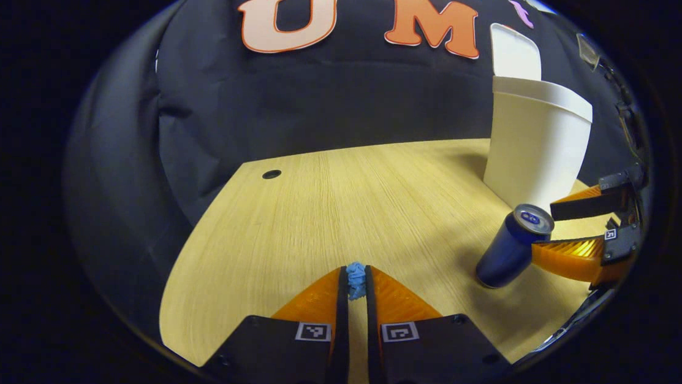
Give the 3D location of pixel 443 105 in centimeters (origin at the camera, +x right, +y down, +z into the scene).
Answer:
(35.2, -34.0, 54.9)

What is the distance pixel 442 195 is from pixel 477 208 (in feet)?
0.273

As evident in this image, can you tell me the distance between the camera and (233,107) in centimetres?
45.7

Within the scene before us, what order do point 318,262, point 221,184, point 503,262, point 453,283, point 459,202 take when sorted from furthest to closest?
point 221,184
point 459,202
point 318,262
point 453,283
point 503,262

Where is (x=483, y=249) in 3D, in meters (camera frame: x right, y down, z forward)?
(0.218, 0.105, 0.233)

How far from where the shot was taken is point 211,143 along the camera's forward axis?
18.87 inches

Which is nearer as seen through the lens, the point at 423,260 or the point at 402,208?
the point at 423,260

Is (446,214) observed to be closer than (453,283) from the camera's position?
No

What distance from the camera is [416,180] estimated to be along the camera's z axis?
1.424ft

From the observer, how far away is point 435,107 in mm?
551

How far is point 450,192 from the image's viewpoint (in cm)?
37.5

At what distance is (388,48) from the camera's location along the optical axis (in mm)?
401

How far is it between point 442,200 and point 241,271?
39.0 cm

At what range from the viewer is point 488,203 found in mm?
328

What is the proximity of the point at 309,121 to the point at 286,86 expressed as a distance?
0.453ft

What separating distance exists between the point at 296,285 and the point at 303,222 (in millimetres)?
140

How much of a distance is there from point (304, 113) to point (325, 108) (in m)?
0.065

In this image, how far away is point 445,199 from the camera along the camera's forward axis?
1.180ft

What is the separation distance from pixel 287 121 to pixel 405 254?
50.2cm

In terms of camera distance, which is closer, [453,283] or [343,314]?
[343,314]

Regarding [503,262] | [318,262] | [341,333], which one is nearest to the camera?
[341,333]

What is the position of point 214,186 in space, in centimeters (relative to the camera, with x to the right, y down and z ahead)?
(-40.8, -1.8, 54.0)

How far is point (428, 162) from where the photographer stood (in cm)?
50.7
